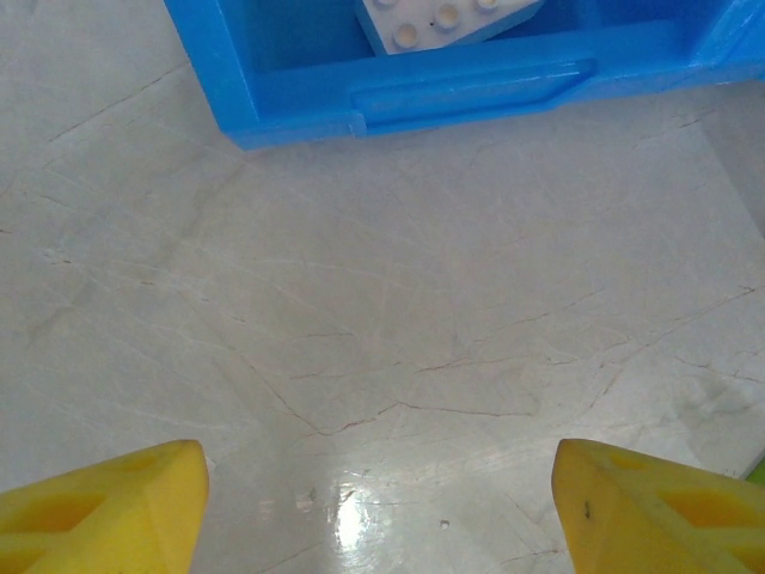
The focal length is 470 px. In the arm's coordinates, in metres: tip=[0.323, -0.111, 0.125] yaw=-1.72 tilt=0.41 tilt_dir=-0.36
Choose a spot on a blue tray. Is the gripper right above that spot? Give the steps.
Blue tray: at (625, 44)
Going straight down, the gripper lands at: (355, 358)
Gap right in the picture ≈ 0.079 m
Gap up in the picture ≈ 0.105 m
Picture right, in the arm's axes = (cos(yaw), sin(yaw)) = (cos(-1.72), sin(-1.72)) = (-0.149, -0.989)
Picture up, in the arm's axes = (-sin(yaw), cos(yaw)) = (0.989, -0.149)
Move = gap right × picture right + gap up × picture up = 0.079 × (-0.149, -0.989) + 0.105 × (0.989, -0.149) = (0.092, -0.094) m
New position = tip + move = (0.323, -0.111) + (0.092, -0.094) = (0.415, -0.205) m
Distance to move = √(0.092² + (-0.094)²) = 0.132 m
Lined up (within 0.02 m)? 0.132 ≥ 0.02, so no
